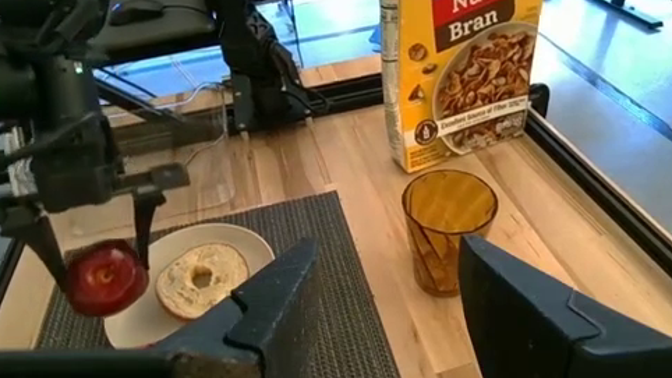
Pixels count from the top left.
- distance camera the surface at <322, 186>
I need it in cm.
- From the lens, the surface at <322, 186> is about 64.1 cm away.
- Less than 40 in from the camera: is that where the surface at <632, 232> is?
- Yes
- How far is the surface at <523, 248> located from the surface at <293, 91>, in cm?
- The surface at <523, 248> and the surface at <293, 91> are 43.3 cm apart.
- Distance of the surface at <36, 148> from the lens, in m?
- The distance from the camera to the surface at <36, 148> is 0.344 m.
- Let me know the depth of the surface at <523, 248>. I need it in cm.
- In this image, the depth of the surface at <523, 248> is roughly 52.1 cm.
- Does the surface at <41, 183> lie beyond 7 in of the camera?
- Yes
